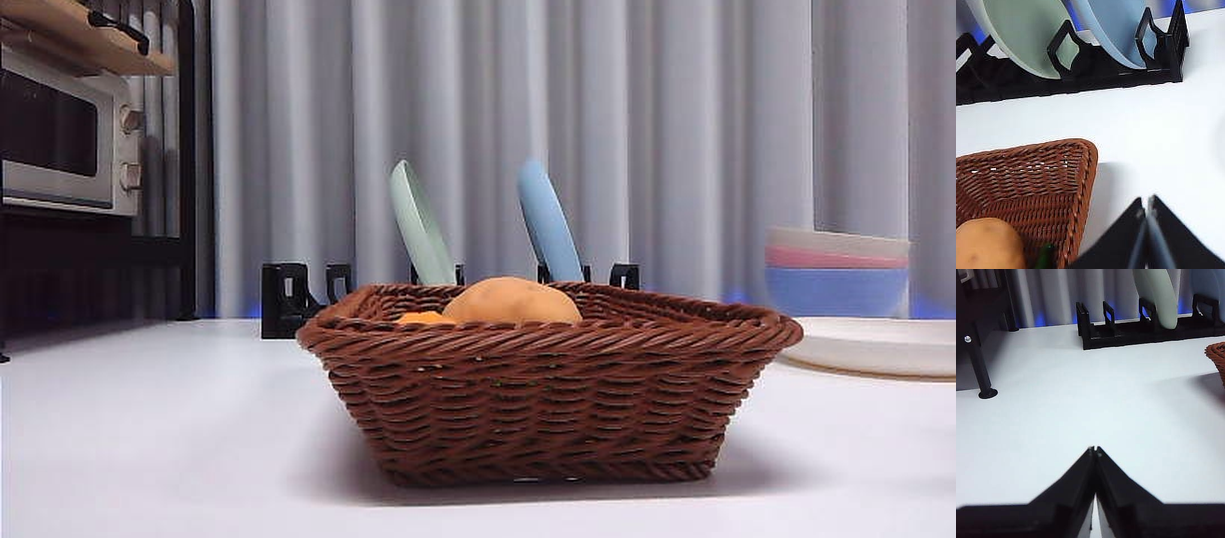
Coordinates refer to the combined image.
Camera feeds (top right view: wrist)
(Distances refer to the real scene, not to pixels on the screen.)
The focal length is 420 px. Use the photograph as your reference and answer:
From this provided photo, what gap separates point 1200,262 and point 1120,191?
1.281 ft

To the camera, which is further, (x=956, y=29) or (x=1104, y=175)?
(x=956, y=29)

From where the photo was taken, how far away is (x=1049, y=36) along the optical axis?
0.716 metres

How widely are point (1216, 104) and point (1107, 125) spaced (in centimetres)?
15.0

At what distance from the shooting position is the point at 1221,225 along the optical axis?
398mm

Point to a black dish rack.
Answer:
(1066, 62)

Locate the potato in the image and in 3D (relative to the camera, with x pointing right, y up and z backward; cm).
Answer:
(984, 252), at (-8.8, -9.9, -37.3)

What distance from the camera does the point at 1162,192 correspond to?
45.6 cm

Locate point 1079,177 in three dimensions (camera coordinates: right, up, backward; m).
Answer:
(-0.010, -0.043, -0.422)

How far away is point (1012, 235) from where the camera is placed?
39.5 cm

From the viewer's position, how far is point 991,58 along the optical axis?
2.581ft

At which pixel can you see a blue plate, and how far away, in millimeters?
(1107, 2), 636 millimeters

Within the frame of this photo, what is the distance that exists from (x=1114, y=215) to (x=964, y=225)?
0.147m

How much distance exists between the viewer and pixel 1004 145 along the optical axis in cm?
62.1

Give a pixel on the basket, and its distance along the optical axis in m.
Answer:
(1019, 185), 0.495 m

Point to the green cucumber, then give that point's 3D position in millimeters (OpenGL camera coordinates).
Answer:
(1039, 266), at (-45, -119, -392)

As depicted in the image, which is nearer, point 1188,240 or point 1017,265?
point 1188,240

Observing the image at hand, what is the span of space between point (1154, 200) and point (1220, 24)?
2.116 ft

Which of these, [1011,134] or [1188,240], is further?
[1011,134]

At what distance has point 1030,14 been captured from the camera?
70.0 centimetres

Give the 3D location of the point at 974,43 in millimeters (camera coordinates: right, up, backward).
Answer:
(-201, 160, -772)

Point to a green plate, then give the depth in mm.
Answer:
(1023, 16), 688 mm

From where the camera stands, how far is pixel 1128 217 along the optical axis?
11.2 centimetres
